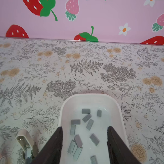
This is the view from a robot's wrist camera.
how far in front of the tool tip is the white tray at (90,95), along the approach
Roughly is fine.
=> That'd be 16 centimeters.
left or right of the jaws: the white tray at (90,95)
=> right
